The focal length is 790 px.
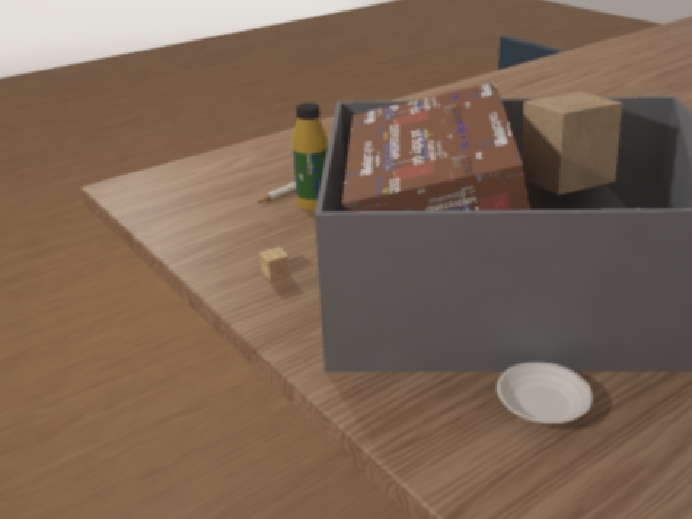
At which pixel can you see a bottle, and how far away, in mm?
(309, 155), 1038 mm

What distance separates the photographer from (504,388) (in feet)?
2.368

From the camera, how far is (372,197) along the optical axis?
0.727 meters

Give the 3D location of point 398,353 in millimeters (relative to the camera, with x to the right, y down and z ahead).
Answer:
(50, 89, 757)

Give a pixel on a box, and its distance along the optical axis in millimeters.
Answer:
(570, 142), 809 millimeters

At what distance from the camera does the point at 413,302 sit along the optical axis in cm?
72.8

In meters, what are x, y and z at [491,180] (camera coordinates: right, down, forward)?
(0.131, -0.072, 0.711)

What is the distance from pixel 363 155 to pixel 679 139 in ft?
1.233

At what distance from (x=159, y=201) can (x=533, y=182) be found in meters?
0.532

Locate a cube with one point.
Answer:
[274,263]

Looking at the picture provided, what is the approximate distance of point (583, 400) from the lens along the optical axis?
27.72 inches

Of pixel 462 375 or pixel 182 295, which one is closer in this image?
pixel 462 375

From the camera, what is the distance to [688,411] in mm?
703

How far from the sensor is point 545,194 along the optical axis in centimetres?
88.8

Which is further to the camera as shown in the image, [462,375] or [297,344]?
[297,344]

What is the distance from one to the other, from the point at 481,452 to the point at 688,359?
23.0 centimetres

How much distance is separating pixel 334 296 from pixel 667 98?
1.589 ft

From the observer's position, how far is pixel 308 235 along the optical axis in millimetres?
1015

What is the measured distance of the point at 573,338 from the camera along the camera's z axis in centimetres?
73.8
